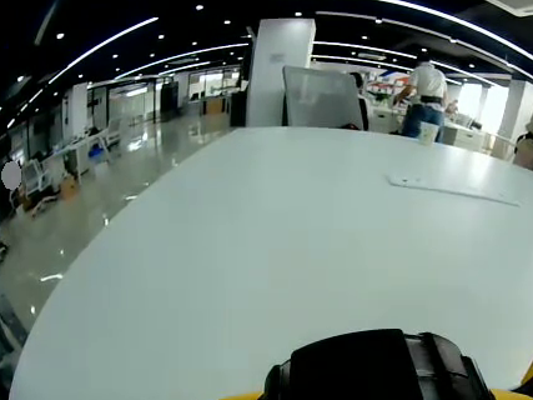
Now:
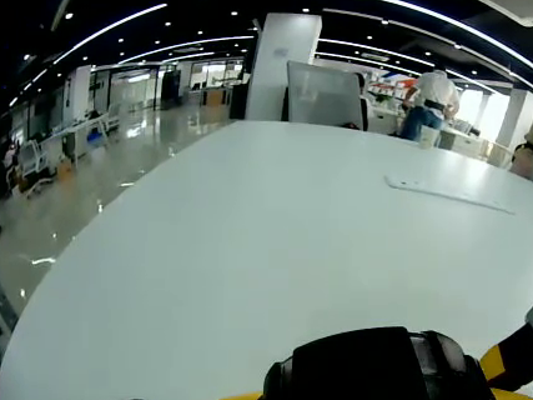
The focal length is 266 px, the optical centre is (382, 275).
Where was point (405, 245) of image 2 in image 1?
[408, 242]
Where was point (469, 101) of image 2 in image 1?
[469, 95]
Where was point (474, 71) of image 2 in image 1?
[472, 65]
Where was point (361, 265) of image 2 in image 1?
[365, 265]
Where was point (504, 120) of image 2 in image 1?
[505, 112]
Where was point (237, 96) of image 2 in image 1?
[237, 104]
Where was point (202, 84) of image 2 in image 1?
[201, 94]
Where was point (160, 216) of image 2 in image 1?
[164, 227]
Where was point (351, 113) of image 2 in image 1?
[350, 113]
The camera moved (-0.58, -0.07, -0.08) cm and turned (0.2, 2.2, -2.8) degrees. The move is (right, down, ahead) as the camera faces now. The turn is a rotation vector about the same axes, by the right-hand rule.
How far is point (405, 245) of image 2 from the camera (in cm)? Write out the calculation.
Same point in image 1: (408, 242)
Lens distortion: small
Without the rotation = (408, 242) rotated by (-0.2, -2.2, 2.8) degrees = (399, 244)
Parallax in x = 399 − 405 = -6 px, too small to triangulate
Depth by eye ≈ 30.6 cm
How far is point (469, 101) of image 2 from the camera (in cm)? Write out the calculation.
Same point in image 1: (469, 95)
Lens distortion: too large to triangulate
Depth by eye ≈ 500.9 cm
